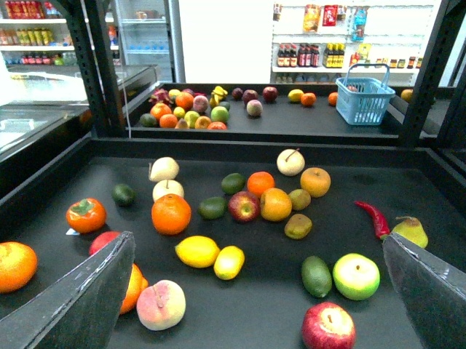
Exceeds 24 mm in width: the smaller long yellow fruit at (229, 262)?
yes
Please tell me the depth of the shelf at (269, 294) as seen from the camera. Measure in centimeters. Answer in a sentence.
The shelf at (269, 294) has a depth from the camera of 57.5 cm.
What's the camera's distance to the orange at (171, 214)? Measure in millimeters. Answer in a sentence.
In camera coordinates, the orange at (171, 214) has a depth of 688 mm.
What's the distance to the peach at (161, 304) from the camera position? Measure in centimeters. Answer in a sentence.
Looking through the camera, the peach at (161, 304) is about 49.3 cm away.
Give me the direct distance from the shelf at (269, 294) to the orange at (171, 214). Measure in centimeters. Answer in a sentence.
A straight line from the shelf at (269, 294) to the orange at (171, 214) would be 28.7 cm long.
